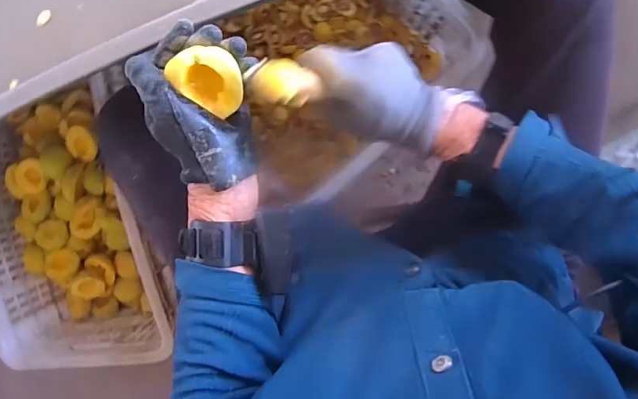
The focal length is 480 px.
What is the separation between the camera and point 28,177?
761mm

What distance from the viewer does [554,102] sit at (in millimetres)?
411

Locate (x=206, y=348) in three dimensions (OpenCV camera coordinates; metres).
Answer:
(-0.085, 0.117, 0.354)

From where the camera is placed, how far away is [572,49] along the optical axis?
1.306 ft

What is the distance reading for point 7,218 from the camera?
77.4 cm

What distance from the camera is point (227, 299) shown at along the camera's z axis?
14.39 inches

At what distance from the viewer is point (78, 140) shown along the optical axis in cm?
75.1

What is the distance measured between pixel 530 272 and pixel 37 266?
0.821 meters

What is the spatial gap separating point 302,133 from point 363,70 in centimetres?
41.0

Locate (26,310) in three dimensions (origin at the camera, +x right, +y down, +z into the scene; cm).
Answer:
(-53.0, 22.3, 75.8)

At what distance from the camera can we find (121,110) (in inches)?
19.79

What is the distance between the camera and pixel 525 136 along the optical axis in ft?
1.166

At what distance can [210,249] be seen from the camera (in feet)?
1.187

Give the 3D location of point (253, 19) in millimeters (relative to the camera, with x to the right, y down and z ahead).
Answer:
(-108, -294, 748)
